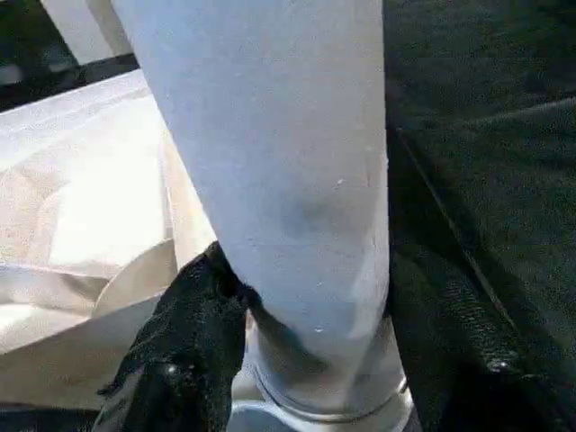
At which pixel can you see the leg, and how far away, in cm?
[278, 162], 5.9 centimetres

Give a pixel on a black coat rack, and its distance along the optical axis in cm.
No black coat rack in view, so I can't say.

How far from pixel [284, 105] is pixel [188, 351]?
~4.9 centimetres

